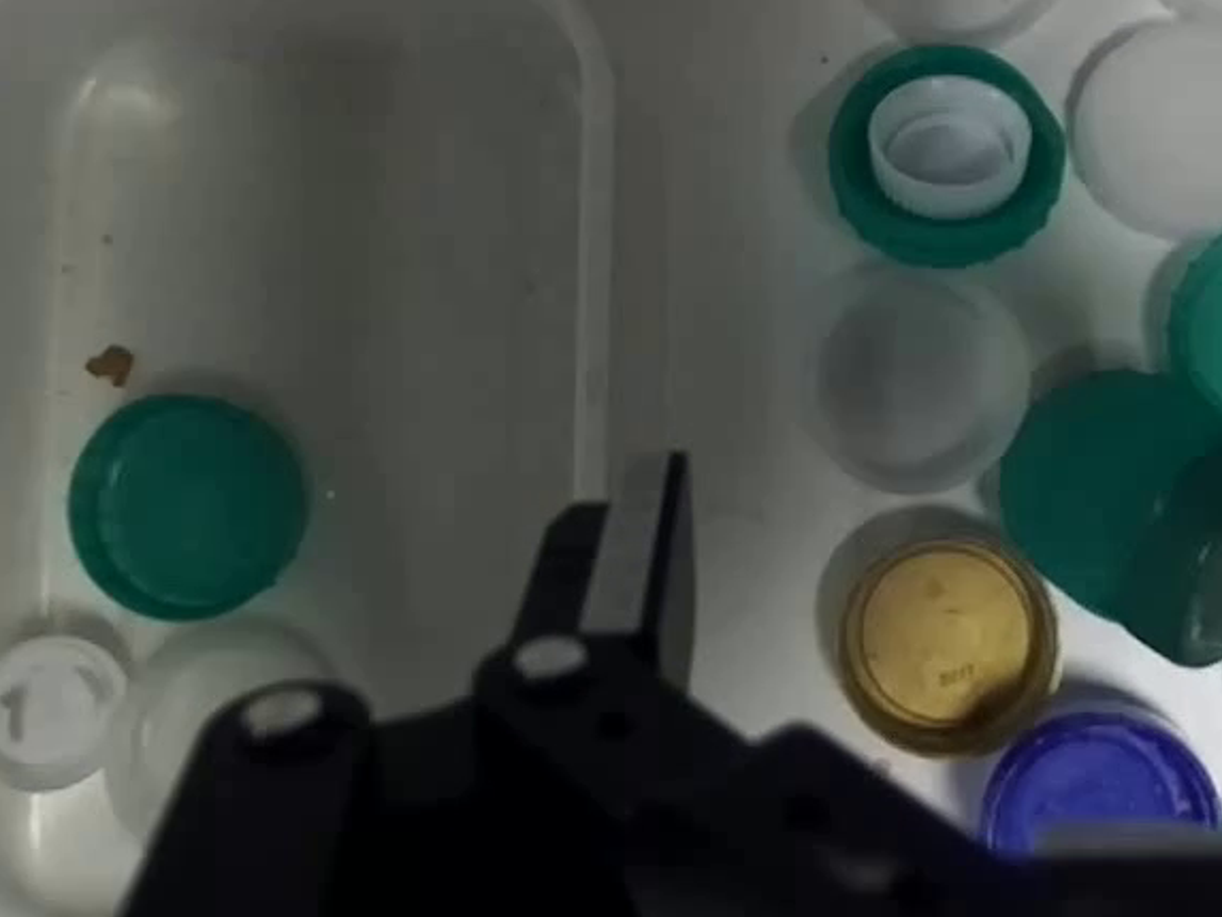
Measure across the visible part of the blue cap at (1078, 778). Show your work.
True size ≈ 3.7 cm
Endpoints: (984, 790), (1202, 764)
Apparent size = √((1202 - 984)² + (790 - 764)²) = 220 px
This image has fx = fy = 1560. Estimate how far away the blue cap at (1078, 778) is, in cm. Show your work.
Depth = focal length · true size / apparent size = 1560 · 3.7 / 220 = 26.2 cm
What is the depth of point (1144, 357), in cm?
27.8
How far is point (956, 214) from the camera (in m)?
0.266
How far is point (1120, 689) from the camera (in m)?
0.276
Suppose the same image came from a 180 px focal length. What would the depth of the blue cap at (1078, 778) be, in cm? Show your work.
Depth = focal length · true size / apparent size = 180 · 3.7 / 220 = 3.0 cm
